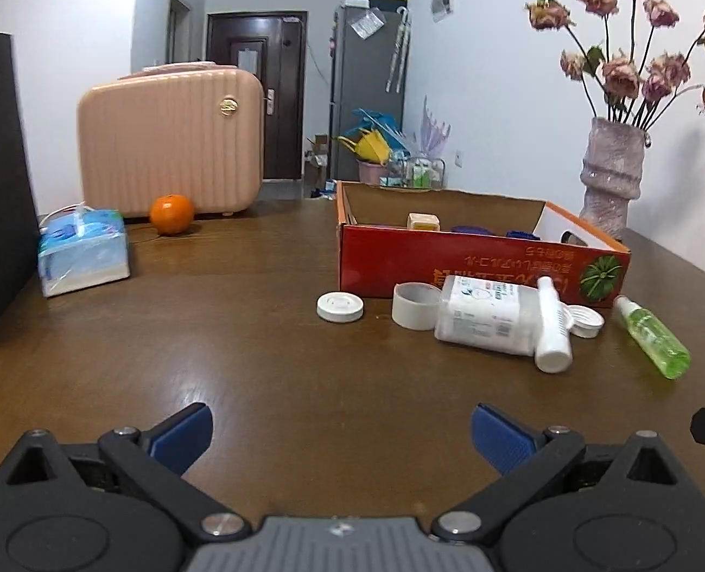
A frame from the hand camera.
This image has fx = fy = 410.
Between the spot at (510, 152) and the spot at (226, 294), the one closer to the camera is the spot at (226, 294).
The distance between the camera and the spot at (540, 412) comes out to 9.7 inches.
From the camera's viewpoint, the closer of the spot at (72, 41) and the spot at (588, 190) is the spot at (588, 190).
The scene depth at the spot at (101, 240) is 14.4 inches.
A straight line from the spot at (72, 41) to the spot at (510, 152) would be 112.3 inches long.
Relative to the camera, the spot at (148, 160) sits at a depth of 21.5 inches.
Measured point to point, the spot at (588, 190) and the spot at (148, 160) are 32.1 inches apart.
